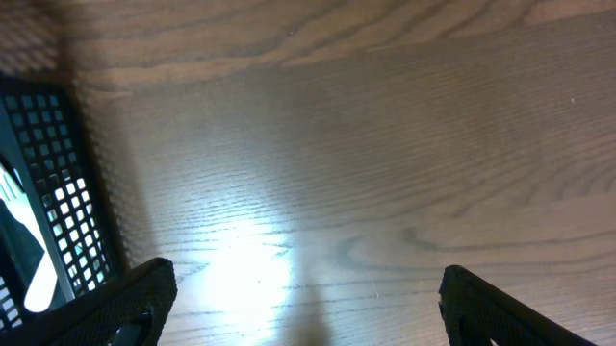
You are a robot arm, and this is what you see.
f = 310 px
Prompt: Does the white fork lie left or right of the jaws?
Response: Left

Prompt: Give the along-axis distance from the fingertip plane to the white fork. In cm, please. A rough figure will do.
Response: 16 cm

